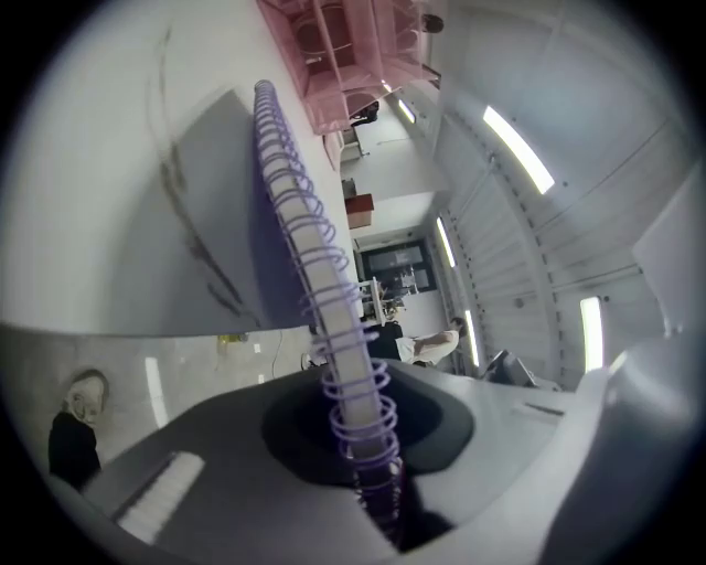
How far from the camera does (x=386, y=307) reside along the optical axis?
306.7 cm

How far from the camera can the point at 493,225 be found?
2243 millimetres

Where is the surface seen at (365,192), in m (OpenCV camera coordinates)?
(0.219, -1.898, 3.311)

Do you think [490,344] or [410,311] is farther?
[410,311]

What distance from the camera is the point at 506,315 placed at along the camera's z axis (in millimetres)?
2279

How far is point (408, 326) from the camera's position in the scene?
463.0 centimetres

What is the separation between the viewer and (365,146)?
3.45 meters

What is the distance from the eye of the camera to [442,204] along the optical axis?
3.58 metres

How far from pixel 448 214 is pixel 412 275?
1.97 metres

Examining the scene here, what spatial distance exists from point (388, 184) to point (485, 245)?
7.560ft

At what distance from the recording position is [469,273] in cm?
338.9

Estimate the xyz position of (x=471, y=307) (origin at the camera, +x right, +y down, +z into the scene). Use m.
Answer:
(2.617, 0.587, 3.299)

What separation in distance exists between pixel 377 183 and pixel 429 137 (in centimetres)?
194.5

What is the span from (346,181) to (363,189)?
0.45 m

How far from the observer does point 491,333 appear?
2.79m

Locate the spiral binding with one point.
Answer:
(330,321)

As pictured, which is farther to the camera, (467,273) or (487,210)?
(467,273)

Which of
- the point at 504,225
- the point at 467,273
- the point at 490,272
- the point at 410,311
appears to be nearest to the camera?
the point at 504,225
